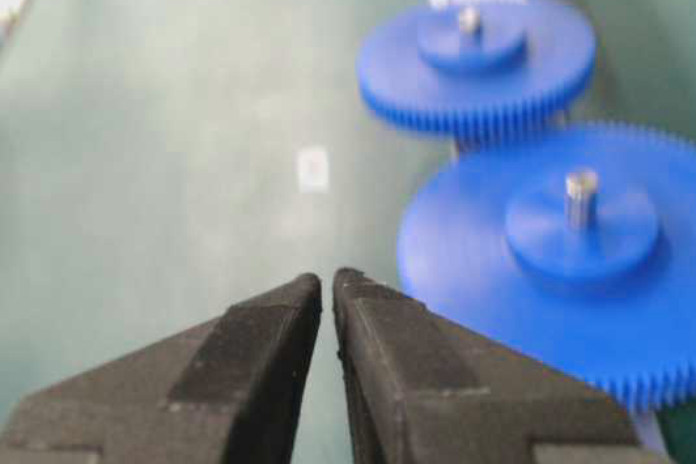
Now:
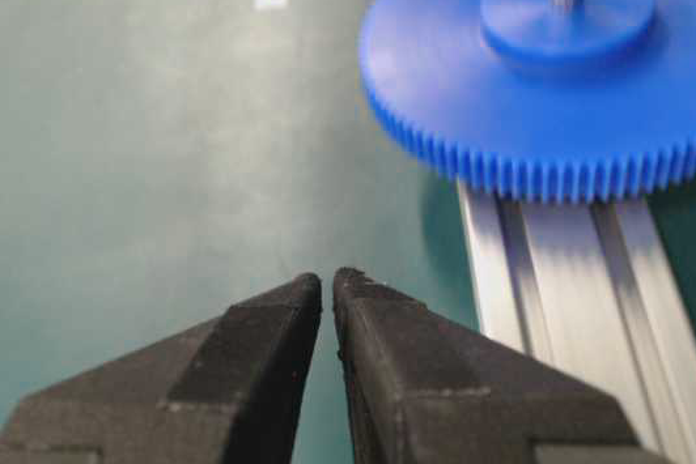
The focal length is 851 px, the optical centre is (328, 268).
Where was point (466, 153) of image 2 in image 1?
hidden
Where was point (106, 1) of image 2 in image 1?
[163, 167]
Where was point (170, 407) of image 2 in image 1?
on the gripper
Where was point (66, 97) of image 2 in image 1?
[124, 258]
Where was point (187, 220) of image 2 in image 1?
hidden
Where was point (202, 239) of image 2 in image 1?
hidden
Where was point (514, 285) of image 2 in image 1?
out of view
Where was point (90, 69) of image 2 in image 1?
[147, 233]
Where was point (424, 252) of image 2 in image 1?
hidden
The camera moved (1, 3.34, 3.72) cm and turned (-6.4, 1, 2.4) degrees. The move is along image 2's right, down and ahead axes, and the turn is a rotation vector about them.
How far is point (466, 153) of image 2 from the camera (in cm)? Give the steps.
Match in image 1: hidden, so can't triangulate
Depth by eye ≈ 27.8 cm
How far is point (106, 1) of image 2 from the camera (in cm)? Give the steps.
Match in image 1: (163, 167)
Lens distortion: small
Without the rotation = (163, 167) rotated by (6.4, -1, -2.4) degrees = (138, 76)
Shift in y = 76 - 1 = 75 px
Pixels from centre = 76 - 268 = -192 px
Depth = (focal length × move down - pixels from centre × move ahead) / shift = (851 × 3.34 - (-192) × 3.72) / 75 = (2842.34 - (-714.24)) / 75 = 3556.58 / 75 = 47.4 cm
